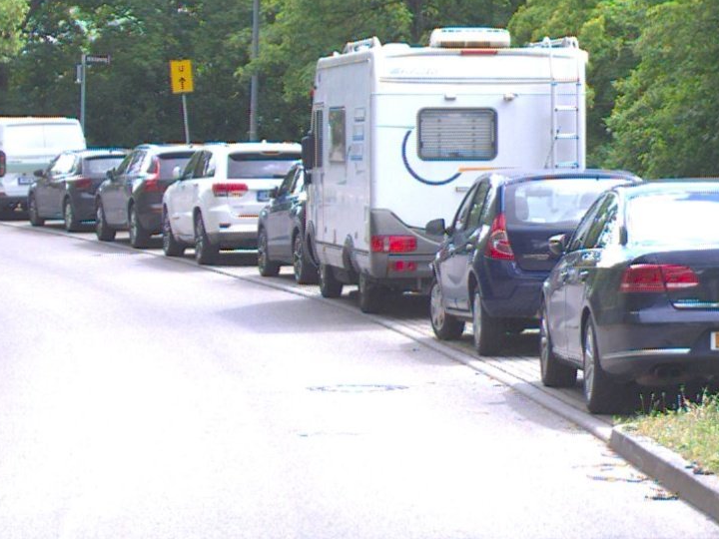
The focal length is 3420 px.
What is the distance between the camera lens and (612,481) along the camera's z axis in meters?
17.5

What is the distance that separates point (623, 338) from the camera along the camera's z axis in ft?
70.5

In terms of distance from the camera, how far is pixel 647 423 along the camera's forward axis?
20.0 meters

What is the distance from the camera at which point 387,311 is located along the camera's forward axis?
35.8 metres

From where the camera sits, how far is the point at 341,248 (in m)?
39.7

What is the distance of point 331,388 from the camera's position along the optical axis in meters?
24.9

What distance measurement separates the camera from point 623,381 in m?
21.5

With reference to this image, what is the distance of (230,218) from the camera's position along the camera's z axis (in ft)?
162

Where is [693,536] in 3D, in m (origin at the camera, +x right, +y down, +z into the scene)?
(1.45, 1.15, 14.86)

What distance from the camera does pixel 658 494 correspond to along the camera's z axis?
16.9 meters
